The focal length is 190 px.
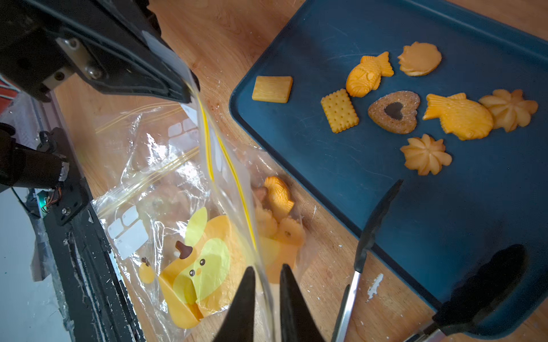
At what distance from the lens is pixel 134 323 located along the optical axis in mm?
284

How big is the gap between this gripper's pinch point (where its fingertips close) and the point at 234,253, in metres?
0.173

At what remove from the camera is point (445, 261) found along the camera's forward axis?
0.641 feet

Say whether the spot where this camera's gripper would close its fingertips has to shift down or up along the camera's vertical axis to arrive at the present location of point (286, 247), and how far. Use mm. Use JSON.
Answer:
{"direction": "down", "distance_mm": 39}

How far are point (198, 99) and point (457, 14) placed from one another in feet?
1.069

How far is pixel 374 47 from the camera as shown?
254 millimetres

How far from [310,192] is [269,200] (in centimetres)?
5.3

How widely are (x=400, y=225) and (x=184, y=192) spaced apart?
28.8cm

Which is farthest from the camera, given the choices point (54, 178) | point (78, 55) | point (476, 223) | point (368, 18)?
point (54, 178)

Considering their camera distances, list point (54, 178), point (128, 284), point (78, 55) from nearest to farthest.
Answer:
1. point (78, 55)
2. point (128, 284)
3. point (54, 178)

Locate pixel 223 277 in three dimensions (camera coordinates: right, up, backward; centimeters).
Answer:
(-5.8, -13.5, -25.1)

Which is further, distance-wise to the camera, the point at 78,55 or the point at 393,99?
the point at 393,99

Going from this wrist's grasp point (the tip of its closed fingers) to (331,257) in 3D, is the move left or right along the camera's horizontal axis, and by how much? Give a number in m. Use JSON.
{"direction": "right", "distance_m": 0.075}

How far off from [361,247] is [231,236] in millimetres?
159

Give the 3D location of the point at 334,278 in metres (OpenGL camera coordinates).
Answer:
(0.078, -0.121, -0.223)

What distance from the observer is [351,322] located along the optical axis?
211mm

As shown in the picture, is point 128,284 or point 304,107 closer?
point 304,107

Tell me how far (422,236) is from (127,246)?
0.370 metres

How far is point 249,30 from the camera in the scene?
0.325m

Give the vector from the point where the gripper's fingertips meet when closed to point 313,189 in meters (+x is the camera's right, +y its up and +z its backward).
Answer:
(0.058, 0.024, -0.151)

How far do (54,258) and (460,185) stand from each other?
2.035ft

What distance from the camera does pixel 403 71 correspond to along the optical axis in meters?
0.231

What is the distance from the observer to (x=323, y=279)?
0.742 feet

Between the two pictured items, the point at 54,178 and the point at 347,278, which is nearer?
the point at 347,278

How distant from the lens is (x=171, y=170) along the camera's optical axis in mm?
301

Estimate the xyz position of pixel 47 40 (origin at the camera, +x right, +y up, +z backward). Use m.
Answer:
(-0.126, 0.067, -0.109)

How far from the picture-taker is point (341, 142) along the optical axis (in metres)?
0.245
